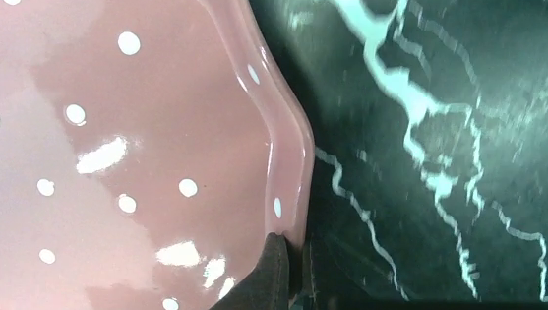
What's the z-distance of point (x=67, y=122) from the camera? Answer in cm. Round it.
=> 16 centimeters
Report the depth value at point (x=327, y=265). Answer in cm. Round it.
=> 11 centimeters
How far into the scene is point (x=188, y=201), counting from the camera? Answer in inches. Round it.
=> 6 inches
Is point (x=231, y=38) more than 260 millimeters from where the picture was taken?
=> no
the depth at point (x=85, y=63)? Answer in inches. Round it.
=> 6 inches
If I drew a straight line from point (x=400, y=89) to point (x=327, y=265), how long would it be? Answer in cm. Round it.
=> 7 centimeters
